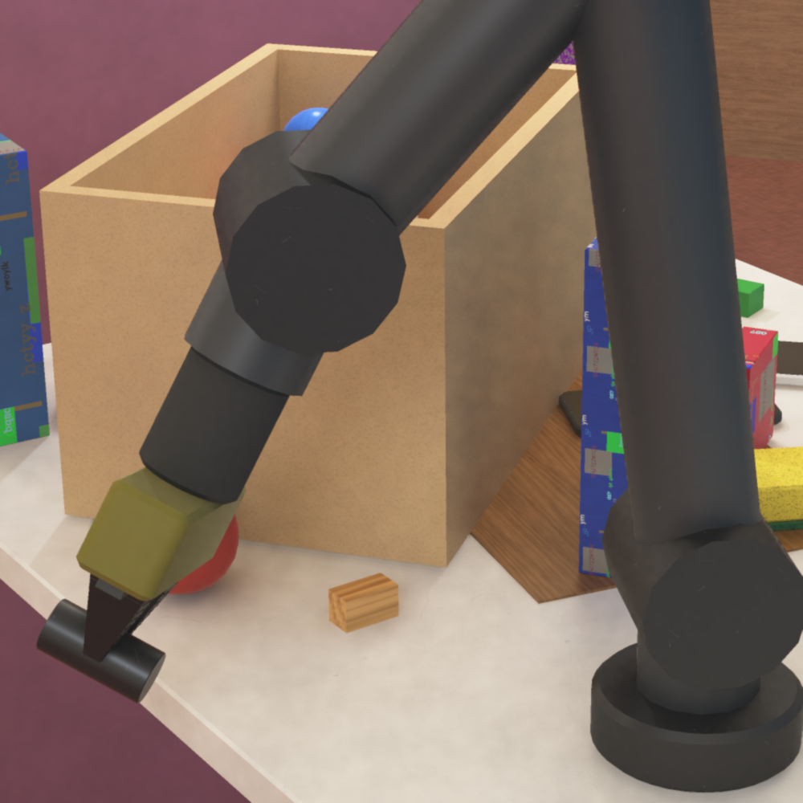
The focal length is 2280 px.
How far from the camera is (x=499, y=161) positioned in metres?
1.44

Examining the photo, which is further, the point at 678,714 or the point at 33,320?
the point at 33,320

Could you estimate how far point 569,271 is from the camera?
5.345 feet

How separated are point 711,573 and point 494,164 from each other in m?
0.40

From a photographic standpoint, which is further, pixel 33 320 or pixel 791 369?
pixel 791 369

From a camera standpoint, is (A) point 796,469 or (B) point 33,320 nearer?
(A) point 796,469

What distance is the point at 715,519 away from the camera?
1135mm

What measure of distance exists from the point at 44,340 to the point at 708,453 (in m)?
1.07

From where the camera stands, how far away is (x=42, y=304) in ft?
6.77

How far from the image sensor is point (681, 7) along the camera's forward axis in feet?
3.39

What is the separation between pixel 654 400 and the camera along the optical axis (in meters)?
1.11

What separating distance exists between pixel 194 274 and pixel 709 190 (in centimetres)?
41.4

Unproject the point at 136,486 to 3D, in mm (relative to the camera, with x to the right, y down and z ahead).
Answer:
(-125, 40, 1079)

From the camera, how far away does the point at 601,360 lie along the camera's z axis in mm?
1338

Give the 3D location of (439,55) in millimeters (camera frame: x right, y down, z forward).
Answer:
(17, -159, 1045)

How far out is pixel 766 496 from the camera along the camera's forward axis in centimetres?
143.6

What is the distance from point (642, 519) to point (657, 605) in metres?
0.05
